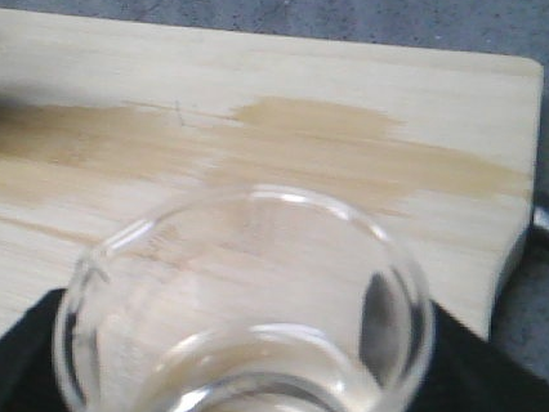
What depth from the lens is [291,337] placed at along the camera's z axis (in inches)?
4.73

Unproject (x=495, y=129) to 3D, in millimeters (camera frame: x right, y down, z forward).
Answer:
(74, -26, 219)

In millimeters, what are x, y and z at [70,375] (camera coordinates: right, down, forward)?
(-29, 24, 90)

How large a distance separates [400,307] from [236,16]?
284 millimetres

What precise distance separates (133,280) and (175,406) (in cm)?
2.9

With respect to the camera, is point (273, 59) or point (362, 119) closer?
point (362, 119)

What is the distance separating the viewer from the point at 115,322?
0.349ft

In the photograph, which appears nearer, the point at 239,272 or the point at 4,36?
the point at 239,272

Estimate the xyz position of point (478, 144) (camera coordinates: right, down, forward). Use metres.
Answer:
(0.066, -0.020, 0.212)

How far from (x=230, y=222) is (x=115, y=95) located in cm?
16.2

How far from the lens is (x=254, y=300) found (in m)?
0.117

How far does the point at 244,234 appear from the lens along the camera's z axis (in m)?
0.110

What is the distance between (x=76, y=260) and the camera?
0.584 feet

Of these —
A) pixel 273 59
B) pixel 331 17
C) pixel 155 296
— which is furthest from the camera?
pixel 331 17

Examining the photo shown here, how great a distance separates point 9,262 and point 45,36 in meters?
0.164

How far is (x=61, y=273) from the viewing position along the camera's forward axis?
0.174 metres

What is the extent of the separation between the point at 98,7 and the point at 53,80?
131mm

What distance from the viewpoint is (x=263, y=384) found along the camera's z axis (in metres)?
0.124

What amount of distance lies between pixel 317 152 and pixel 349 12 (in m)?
0.163

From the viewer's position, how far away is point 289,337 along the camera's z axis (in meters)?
0.120

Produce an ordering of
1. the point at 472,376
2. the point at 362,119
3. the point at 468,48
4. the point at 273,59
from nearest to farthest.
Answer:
the point at 472,376 → the point at 362,119 → the point at 273,59 → the point at 468,48

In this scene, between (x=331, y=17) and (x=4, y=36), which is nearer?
(x=4, y=36)

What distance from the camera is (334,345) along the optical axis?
0.390 feet
